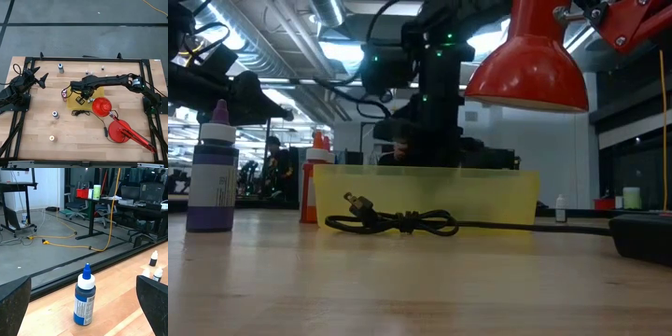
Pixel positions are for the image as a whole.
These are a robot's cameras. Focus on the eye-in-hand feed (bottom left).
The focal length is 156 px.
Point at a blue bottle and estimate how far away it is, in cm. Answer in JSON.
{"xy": [84, 295], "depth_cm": 24.7}
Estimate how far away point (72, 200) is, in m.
4.86
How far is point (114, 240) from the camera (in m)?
2.96
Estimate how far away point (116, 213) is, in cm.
355.5
